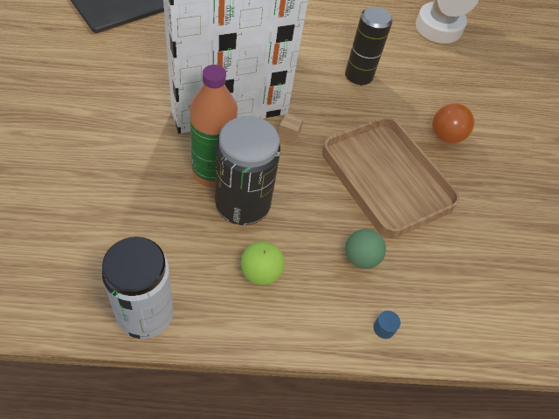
depth at the bottle at (x=209, y=122)	732 millimetres
the tray at (x=389, y=177) to the cylinder at (x=386, y=324) depth separation	167 millimetres
sensor-to-ball at (x=365, y=249) distance	759 millimetres
the surface at (x=126, y=8) depth	1045 millimetres
